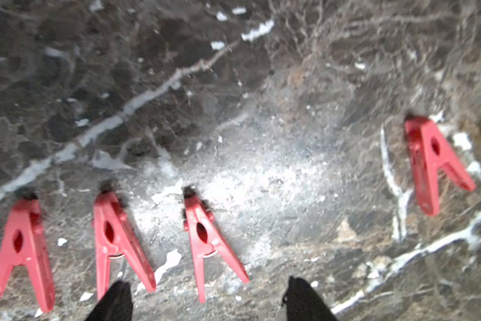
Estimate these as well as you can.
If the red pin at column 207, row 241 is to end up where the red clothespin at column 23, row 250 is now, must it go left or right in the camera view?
left
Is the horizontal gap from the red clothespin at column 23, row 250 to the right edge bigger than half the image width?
yes
